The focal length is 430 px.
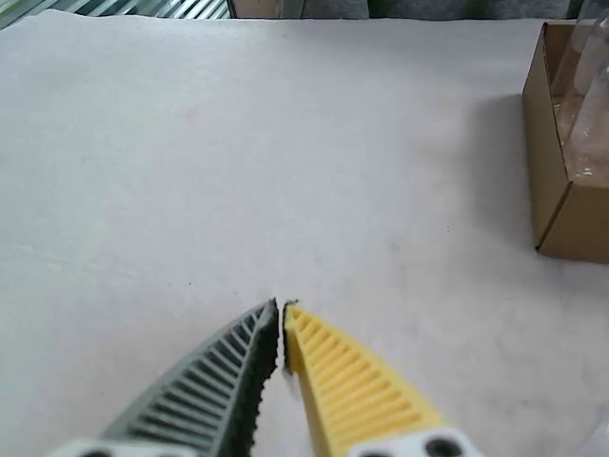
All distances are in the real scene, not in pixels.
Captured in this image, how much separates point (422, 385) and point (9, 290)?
271 mm

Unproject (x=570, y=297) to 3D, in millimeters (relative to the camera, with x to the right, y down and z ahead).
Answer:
(147, 37, 240)

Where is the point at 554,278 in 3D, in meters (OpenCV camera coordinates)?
(0.143, 0.028, 0.248)

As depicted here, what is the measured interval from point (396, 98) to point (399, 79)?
3.1 cm

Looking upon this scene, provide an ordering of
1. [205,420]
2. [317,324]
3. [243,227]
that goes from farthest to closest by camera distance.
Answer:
[243,227] > [317,324] > [205,420]

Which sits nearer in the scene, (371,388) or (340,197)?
(371,388)

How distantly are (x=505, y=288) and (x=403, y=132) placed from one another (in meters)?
0.153

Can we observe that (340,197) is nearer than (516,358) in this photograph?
No

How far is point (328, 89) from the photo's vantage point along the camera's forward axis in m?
0.397

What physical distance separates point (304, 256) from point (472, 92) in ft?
0.713

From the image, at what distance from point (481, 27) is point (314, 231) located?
30.9 cm

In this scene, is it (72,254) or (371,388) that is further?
(72,254)

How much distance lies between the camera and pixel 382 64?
418mm

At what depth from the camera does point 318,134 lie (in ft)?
1.179

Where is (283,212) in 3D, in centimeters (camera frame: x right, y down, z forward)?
(-1.6, -1.2, 30.6)

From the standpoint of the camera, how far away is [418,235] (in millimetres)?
278

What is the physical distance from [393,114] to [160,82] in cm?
24.5

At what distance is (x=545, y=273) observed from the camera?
25.1 centimetres

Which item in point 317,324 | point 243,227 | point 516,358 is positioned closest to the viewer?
point 317,324

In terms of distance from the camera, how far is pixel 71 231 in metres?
0.320

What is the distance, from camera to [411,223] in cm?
28.6

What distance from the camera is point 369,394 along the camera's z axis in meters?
0.097

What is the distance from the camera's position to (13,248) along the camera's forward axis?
1.036 ft
